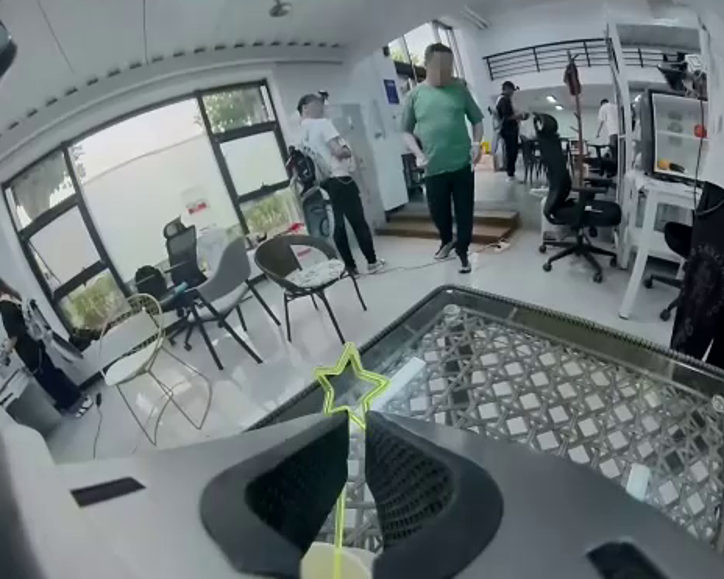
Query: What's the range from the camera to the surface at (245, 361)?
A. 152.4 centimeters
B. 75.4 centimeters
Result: A
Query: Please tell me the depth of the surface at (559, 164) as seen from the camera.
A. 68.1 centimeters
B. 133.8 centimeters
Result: B
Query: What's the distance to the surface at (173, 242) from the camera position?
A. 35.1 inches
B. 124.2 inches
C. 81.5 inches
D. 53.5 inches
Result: C
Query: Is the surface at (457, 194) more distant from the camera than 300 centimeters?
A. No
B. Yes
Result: A
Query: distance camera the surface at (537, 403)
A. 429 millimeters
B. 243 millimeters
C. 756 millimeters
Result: B
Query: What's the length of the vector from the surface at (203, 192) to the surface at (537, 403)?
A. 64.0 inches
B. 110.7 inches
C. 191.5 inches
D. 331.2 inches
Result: B
